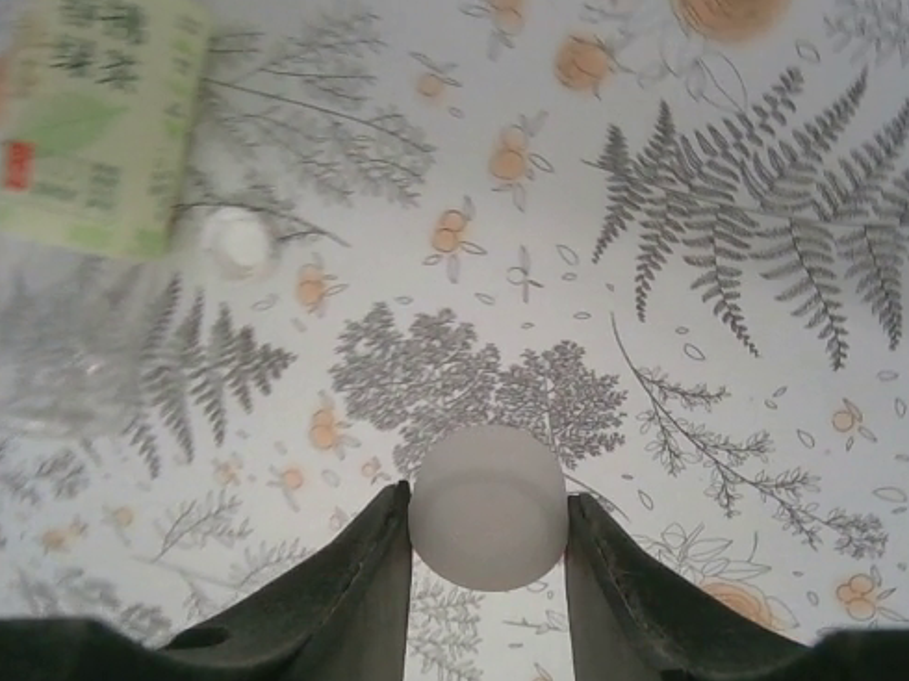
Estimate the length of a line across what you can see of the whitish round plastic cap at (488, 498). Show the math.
Physical size ~ 3.3 cm
Opposite edges: (488, 427), (488, 591)
Size in the image = 591 - 427 = 164 px
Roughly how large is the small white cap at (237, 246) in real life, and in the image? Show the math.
Physical size ~ 2.8 cm
Opposite edges: (237, 208), (237, 279)
Size in the image = 279 - 208 = 71 px
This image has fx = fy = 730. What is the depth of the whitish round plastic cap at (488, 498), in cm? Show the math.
Depth = focal length * physical size / size in the image = 730 * 3.3 / 164 = 14.7 cm
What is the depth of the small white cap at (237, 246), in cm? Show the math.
Depth = focal length * physical size / size in the image = 730 * 2.8 / 71 = 28.8 cm
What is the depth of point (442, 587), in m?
0.306
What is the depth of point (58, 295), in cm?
32.5
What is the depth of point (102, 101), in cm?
25.3
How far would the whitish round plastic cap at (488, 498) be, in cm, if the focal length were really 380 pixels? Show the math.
Depth = focal length * physical size / size in the image = 380 * 3.3 / 164 = 7.6 cm
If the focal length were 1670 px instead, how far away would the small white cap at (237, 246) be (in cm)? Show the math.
Depth = focal length * physical size / size in the image = 1670 * 2.8 / 71 = 65.9 cm
